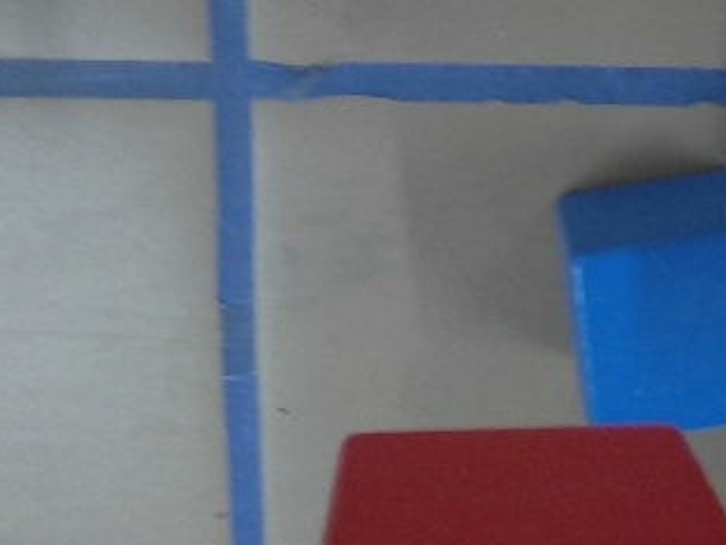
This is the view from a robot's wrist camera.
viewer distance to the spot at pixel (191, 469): 32.2 cm
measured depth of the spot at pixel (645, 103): 27.5 cm
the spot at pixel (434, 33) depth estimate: 27.3 cm
